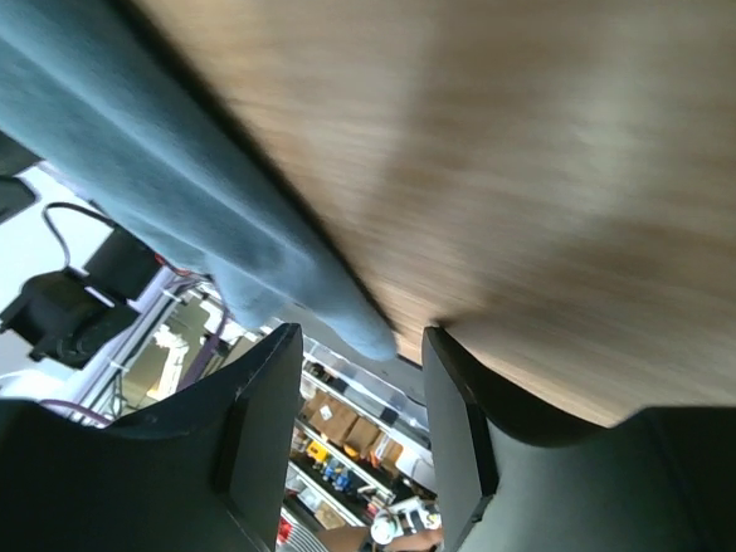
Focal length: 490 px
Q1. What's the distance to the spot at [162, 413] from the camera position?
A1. 0.079 metres.

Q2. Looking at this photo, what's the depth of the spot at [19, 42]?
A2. 0.073 metres.

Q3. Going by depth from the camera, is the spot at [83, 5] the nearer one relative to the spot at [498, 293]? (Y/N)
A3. Y.

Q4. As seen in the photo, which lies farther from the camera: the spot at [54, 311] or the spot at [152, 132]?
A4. The spot at [54, 311].

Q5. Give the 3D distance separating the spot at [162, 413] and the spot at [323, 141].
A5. 0.051 metres.

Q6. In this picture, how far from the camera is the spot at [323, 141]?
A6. 0.078 metres.

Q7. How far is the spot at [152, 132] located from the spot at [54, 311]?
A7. 0.444 metres.

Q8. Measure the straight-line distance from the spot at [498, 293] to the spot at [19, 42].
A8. 0.088 metres.

